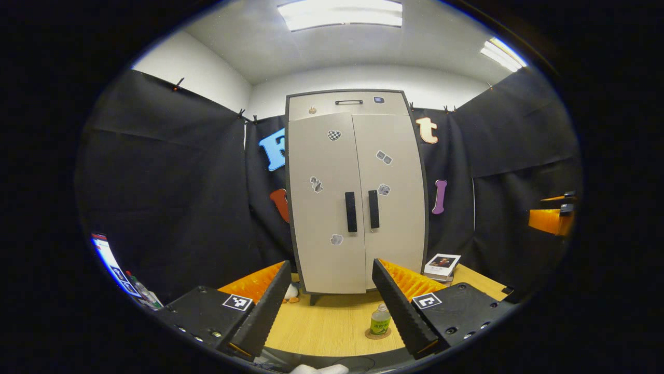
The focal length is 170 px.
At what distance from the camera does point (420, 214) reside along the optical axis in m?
0.52

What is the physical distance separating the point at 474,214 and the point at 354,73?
1989 millimetres

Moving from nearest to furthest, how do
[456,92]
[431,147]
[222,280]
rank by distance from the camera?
1. [222,280]
2. [431,147]
3. [456,92]

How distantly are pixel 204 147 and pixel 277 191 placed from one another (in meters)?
0.66

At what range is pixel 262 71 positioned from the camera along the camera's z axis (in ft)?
4.42

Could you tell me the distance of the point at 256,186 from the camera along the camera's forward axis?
1.19 m

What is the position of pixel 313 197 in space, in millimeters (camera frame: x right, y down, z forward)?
(-69, 26, 516)

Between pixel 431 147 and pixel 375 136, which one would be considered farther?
pixel 431 147

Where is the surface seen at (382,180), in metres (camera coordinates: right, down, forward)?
(0.144, -0.034, 0.501)

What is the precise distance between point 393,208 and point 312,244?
0.29 meters

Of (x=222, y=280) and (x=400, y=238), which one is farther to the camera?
(x=222, y=280)

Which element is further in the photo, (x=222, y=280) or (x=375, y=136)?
(x=222, y=280)

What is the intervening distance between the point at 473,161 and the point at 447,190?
329mm

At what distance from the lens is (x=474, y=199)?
34.64 inches

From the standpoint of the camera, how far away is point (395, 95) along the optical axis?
22.26 inches

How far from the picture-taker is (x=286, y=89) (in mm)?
1514

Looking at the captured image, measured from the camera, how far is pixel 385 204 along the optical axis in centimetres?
50.3

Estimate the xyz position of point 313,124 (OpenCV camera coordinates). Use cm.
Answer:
(-7.5, -25.0, 52.1)

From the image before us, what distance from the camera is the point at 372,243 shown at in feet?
1.64

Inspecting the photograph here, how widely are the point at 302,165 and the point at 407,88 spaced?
5.565ft

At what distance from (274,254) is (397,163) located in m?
1.22

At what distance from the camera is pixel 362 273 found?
19.47 inches

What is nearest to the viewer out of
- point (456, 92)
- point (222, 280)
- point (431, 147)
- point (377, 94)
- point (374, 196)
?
point (374, 196)
